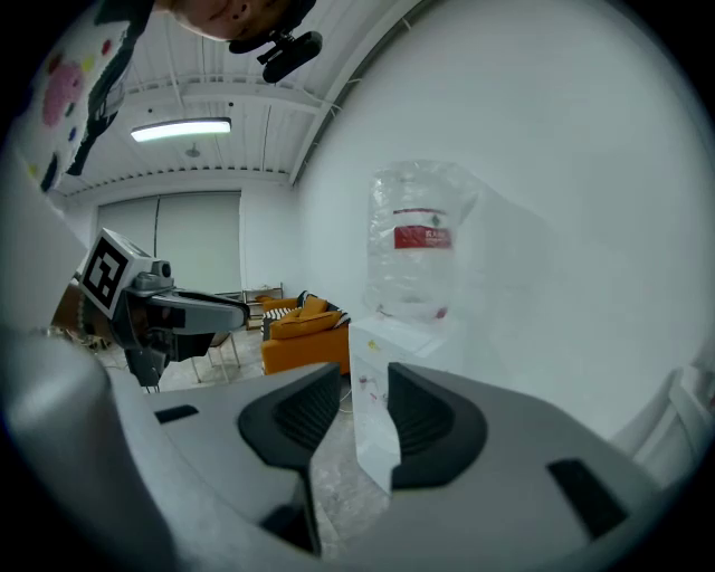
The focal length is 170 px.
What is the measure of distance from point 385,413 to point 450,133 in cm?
106.0

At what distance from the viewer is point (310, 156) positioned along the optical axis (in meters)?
2.255

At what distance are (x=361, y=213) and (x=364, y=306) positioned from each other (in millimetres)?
629

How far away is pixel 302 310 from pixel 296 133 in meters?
2.475

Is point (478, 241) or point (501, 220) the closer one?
point (501, 220)

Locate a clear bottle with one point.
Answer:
(420, 241)

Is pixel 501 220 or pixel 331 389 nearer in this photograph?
pixel 331 389

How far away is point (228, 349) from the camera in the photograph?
5.768ft

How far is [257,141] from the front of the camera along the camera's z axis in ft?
6.034

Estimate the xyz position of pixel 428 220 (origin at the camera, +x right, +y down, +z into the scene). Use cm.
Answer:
(15.5, -14.9, 39.6)

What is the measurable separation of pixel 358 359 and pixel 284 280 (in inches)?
111.63

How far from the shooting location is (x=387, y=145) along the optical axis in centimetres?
81.8

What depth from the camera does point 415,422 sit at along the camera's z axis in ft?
0.253

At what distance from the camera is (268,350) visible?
965 millimetres

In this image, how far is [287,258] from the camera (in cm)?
295.9

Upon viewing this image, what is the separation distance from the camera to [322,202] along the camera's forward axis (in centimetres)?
173.7

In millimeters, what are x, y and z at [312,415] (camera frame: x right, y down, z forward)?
(-31, 77, 79)

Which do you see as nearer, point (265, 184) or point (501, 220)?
point (501, 220)
